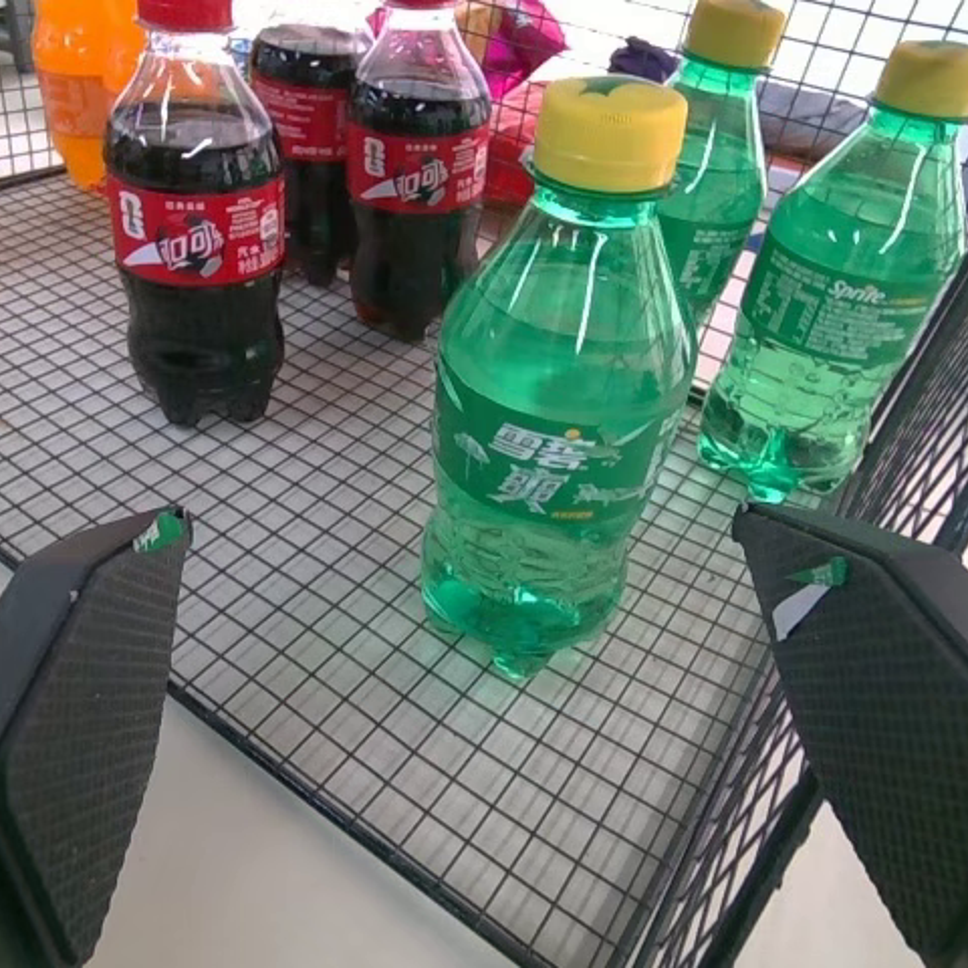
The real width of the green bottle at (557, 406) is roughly 6.0 centimetres.
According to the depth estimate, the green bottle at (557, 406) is 18.3 centimetres from the camera.
